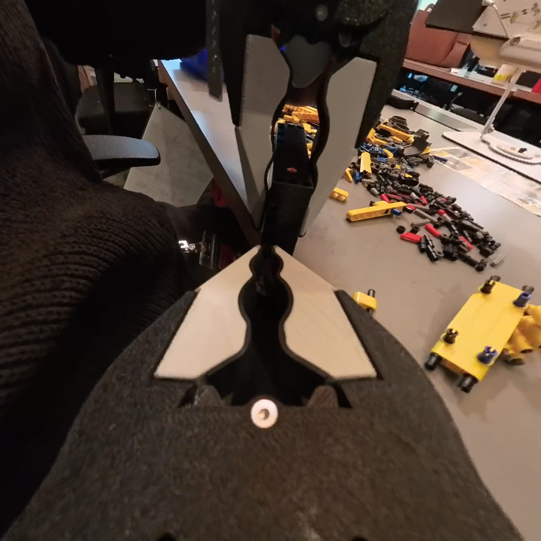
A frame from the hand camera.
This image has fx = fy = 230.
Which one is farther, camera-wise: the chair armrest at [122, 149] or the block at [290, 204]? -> I'd go with the chair armrest.
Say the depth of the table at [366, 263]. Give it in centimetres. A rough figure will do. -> Depth: 18 cm.
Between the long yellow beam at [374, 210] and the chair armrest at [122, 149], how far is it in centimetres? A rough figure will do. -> Estimated: 40 cm.
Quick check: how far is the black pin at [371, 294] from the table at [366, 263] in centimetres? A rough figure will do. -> Roughly 4 cm.
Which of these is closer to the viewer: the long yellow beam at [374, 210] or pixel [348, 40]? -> Pixel [348, 40] is in front.
